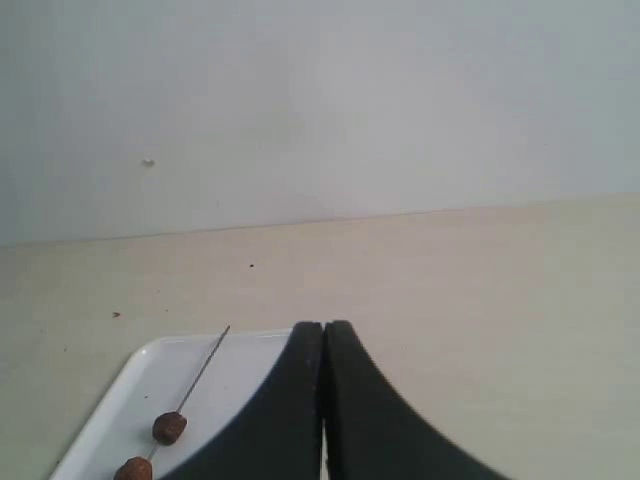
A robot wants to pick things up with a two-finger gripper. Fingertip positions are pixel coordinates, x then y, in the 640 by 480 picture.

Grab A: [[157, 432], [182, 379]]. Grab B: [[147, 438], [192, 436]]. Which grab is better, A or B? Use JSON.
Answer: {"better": "B", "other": "finger_hits_object"}

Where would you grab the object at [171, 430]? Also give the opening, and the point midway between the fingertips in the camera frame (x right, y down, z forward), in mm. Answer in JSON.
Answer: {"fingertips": [[143, 450], [198, 417]], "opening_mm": 49, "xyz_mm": [-124, 180, 420]}

